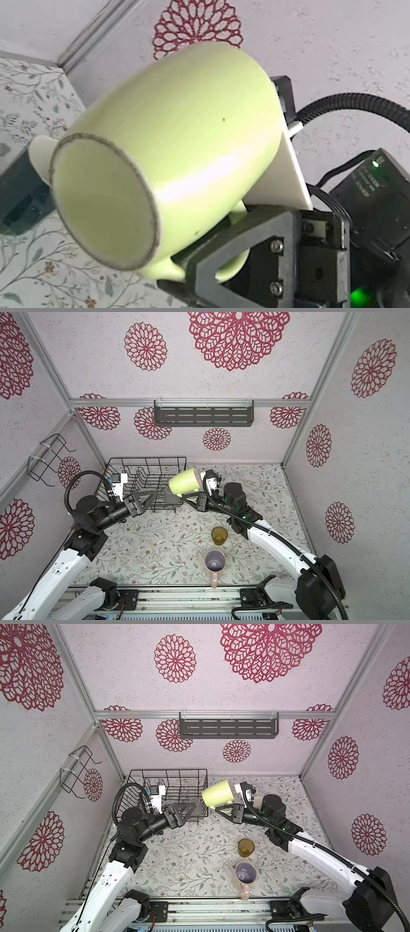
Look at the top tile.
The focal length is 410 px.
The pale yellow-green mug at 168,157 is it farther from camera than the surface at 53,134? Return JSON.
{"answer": false}
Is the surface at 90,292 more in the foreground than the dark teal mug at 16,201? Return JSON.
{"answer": false}
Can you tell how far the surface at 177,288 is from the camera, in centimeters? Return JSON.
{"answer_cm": 21}
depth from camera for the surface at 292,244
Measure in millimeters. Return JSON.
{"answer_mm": 247}
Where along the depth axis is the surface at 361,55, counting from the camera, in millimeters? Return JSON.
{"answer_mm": 754}
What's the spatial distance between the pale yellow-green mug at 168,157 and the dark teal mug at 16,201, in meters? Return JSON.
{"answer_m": 0.39}
